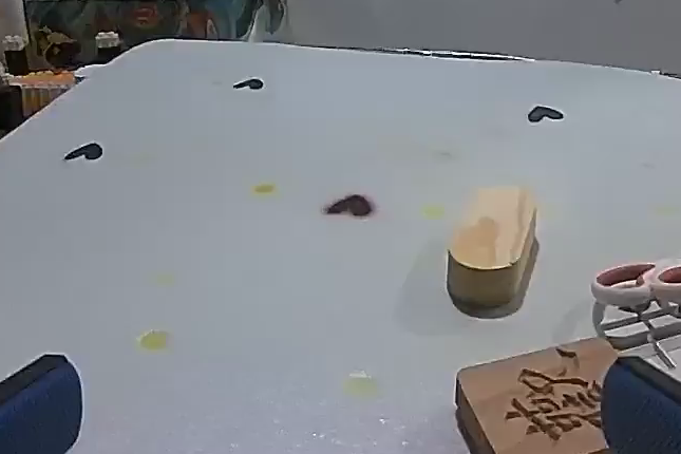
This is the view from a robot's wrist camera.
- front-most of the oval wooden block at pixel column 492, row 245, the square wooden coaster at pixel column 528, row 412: square wooden coaster
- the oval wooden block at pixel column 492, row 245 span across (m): 0.044
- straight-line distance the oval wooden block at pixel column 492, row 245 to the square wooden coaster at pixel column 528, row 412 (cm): 11.6
